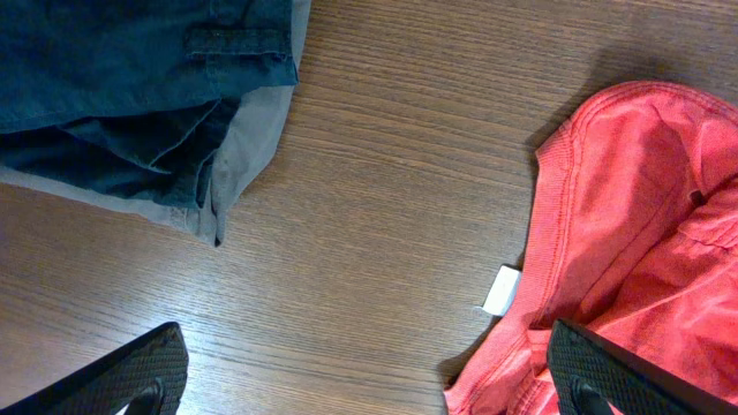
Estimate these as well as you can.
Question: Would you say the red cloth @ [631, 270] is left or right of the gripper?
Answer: right

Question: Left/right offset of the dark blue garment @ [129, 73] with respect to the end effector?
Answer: left 11.0 cm

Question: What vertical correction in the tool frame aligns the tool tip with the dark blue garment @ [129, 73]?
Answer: up 5.3 cm

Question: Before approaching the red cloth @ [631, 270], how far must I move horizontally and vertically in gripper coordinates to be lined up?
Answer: right 15.7 cm, down 5.9 cm

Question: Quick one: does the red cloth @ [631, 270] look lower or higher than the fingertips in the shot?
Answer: higher

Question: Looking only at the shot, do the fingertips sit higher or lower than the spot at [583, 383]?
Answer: higher

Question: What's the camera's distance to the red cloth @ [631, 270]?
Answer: around 22.2 cm

